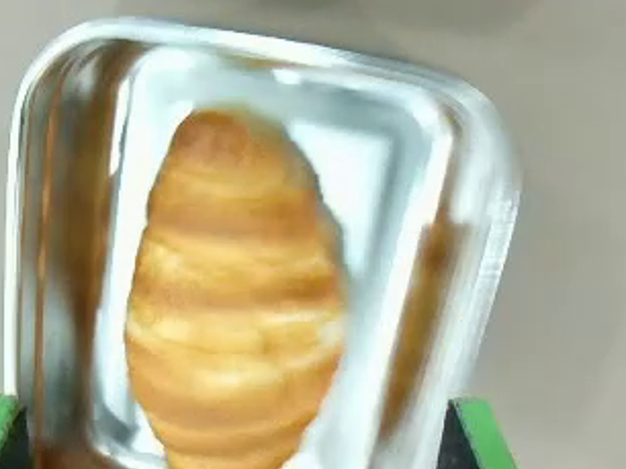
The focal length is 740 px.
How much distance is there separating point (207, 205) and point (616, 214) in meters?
0.131

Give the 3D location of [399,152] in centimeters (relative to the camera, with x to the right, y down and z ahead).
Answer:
(2.7, -2.5, 22.3)

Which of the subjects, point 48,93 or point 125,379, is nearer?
point 48,93

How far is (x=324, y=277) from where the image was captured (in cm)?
21.9

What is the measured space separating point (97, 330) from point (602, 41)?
19.2 centimetres

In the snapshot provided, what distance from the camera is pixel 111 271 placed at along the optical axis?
242 mm

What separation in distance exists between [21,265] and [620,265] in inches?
7.46

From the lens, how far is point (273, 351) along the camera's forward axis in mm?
212

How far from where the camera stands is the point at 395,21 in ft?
0.697

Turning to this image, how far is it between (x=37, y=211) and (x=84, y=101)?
3.5 centimetres

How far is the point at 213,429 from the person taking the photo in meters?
0.218

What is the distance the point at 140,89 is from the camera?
220 millimetres

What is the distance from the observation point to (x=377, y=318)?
0.799 feet

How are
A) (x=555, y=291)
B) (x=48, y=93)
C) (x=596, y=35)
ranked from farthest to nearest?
(x=555, y=291)
(x=596, y=35)
(x=48, y=93)

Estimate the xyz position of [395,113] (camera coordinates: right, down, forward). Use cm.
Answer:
(2.5, -3.6, 21.8)

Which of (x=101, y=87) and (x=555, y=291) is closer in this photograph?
(x=101, y=87)

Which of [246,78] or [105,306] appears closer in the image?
[246,78]

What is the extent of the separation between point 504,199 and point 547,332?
9.7 centimetres

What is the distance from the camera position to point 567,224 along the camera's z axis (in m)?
0.233

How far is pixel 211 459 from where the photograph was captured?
226mm

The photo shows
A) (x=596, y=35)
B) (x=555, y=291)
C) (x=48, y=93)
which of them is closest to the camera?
(x=48, y=93)

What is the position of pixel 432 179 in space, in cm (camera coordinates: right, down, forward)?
(3.7, -1.6, 22.4)

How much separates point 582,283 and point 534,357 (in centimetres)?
3.2
